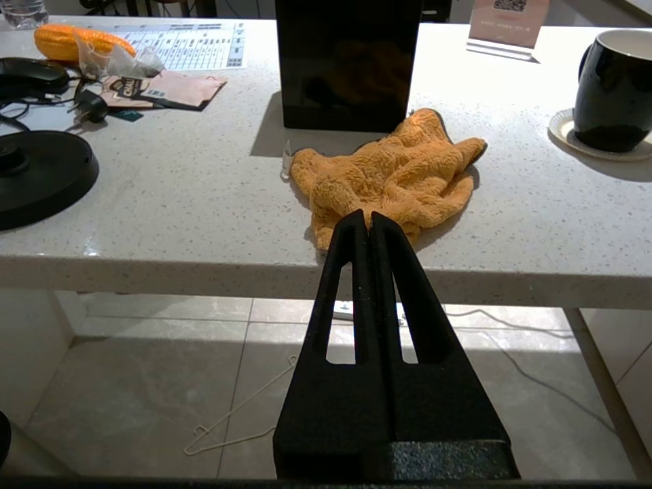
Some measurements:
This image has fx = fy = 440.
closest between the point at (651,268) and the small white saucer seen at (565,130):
The point at (651,268)
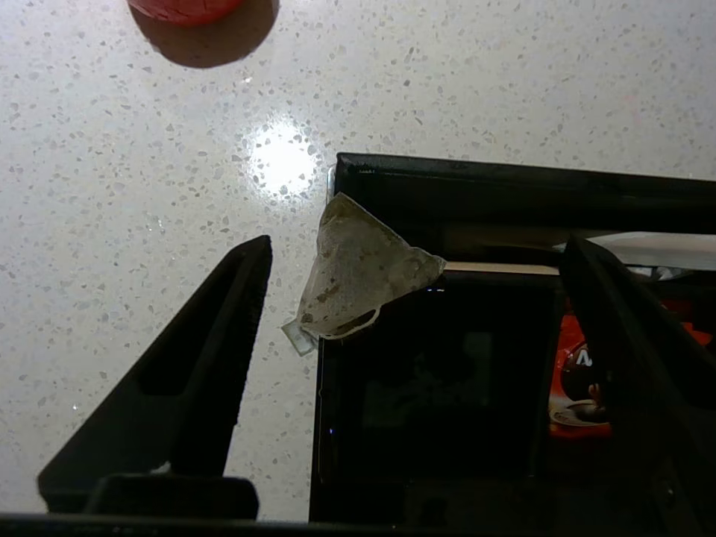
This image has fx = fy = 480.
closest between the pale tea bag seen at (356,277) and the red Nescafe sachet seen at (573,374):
The pale tea bag
